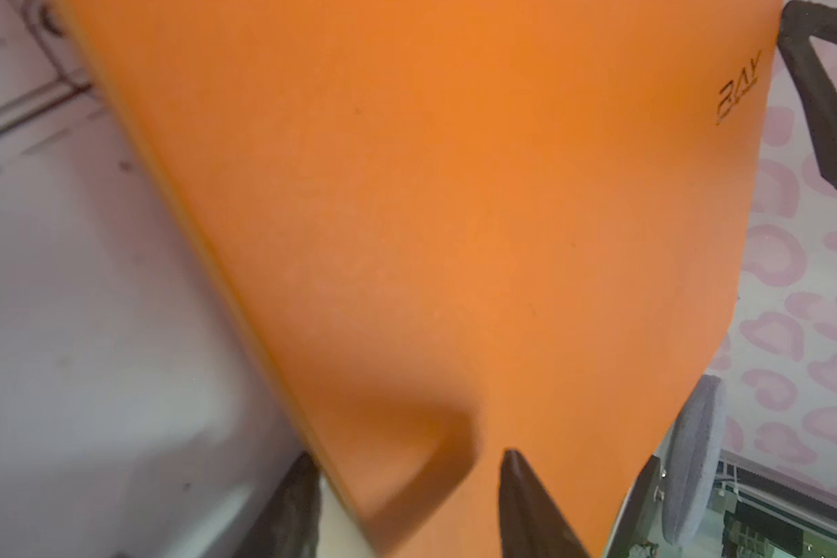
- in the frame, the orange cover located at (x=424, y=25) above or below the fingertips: above
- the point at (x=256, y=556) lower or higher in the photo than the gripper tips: lower
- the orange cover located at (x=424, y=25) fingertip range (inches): 3
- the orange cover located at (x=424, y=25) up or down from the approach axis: up
